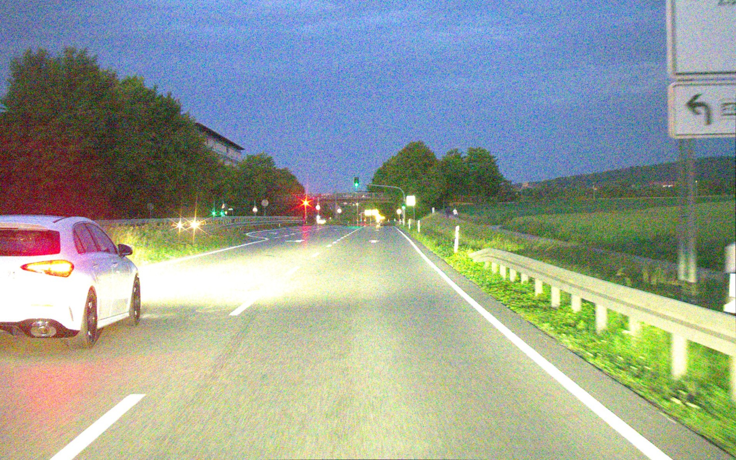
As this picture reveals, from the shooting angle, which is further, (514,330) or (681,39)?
(514,330)

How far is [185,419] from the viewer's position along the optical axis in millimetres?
9413

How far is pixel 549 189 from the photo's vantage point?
48.7 feet

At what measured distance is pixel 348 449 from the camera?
8.31 m

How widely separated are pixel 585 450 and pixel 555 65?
707 centimetres

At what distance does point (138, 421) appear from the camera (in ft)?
30.6

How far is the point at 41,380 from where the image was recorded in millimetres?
11555

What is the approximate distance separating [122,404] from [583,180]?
652cm

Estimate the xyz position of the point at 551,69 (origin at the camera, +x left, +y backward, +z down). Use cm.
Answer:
(-208, -1468, -173)

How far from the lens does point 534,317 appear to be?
1849 centimetres

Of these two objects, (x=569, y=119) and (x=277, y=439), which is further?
(x=569, y=119)

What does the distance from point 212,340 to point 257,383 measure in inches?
141

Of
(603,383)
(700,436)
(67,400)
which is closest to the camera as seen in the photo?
(700,436)

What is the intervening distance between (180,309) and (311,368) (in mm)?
7136

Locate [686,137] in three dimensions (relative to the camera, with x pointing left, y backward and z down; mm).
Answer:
(-3492, -14303, -945)

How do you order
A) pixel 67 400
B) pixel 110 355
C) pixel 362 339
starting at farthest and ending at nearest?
pixel 362 339 > pixel 110 355 > pixel 67 400

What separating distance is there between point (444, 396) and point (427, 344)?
3.98 meters

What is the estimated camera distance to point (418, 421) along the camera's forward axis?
9.38 meters

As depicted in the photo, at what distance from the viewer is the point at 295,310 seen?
1954 cm

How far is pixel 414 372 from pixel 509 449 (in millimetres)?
3843

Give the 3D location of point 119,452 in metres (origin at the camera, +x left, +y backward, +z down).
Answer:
(1.53, -8.21, 1.41)

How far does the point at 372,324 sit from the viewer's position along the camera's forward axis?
17.4m

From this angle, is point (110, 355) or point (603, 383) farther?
point (110, 355)
